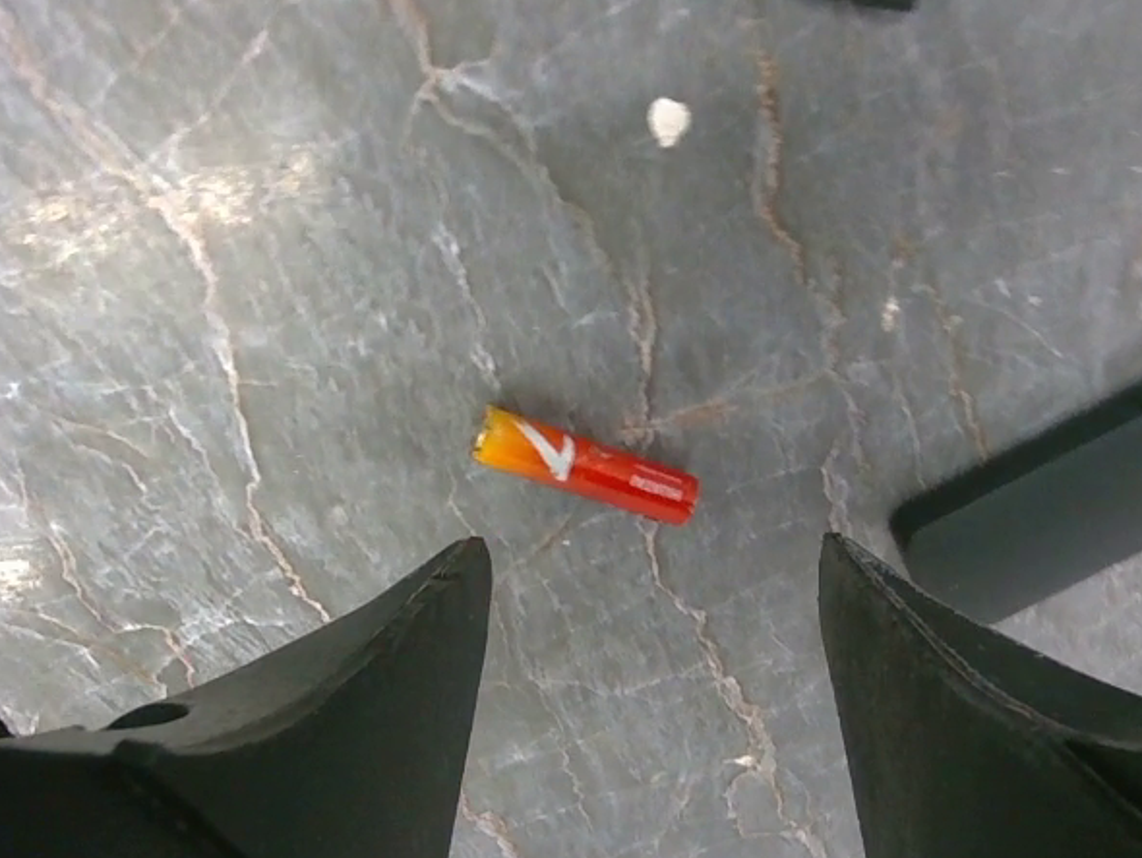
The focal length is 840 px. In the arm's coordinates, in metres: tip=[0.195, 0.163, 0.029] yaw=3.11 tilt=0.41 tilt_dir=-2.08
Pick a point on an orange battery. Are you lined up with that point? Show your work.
Orange battery: pixel (523, 448)
Where the gripper would land: (639, 513)
Gap right in the picture ≈ -0.020 m
Gap up in the picture ≈ 0.016 m
Picture right, in the arm's axes = (cos(yaw), sin(yaw)) = (cos(3.11), sin(3.11)) = (-1.000, 0.032)
Picture up, in the arm's axes = (-sin(yaw), cos(yaw)) = (-0.032, -1.000)
Move = gap right × picture right + gap up × picture up = -0.020 × (-1.000, 0.032) + 0.016 × (-0.032, -1.000) = (0.019, -0.017) m
New position = tip + move = (0.195, 0.163) + (0.019, -0.017) = (0.214, 0.146) m
Length of the move = √(0.019² + (-0.017)²) = 0.025 m
Lined up (within 0.02 m)? 0.025 ≥ 0.02, so no
